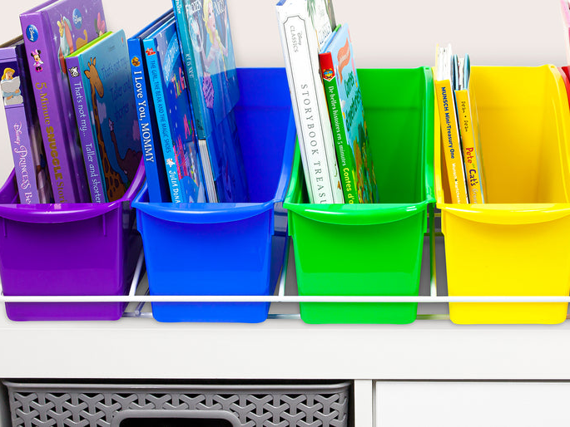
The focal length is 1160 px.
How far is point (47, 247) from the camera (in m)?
1.13
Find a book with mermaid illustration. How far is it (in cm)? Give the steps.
Pixel: (175, 114)
Edge pixels: (159, 27), (190, 201)
Apparent size = √((190 - 159)² + (201 - 27)²) = 177 px
Physical size ≈ 17.1 cm
Depth = focal length × physical size / apparent size = 1160 × 17.1 / 177 = 112.1 cm
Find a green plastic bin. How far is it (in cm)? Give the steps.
Pixel: (370, 228)
Edge pixels: (337, 322), (413, 70)
Apparent size = √((413 - 337)² + (322 - 70)²) = 263 px
Physical size ≈ 25.7 cm
Depth = focal length × physical size / apparent size = 1160 × 25.7 / 263 = 113.4 cm
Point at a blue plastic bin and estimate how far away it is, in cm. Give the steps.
Pixel: (227, 226)
Edge pixels: (184, 321), (284, 71)
Apparent size = √((284 - 184)² + (321 - 71)²) = 269 px
Physical size ≈ 26.3 cm
Depth = focal length × physical size / apparent size = 1160 × 26.3 / 269 = 113.4 cm
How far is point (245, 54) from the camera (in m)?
1.40
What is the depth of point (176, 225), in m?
1.12
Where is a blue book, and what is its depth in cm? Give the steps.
Pixel: (149, 114)
Edge pixels: (142, 29), (156, 201)
Apparent size = √((156 - 142)² + (201 - 29)²) = 173 px
Physical size ≈ 16.4 cm
Depth = focal length × physical size / apparent size = 1160 × 16.4 / 173 = 110.0 cm
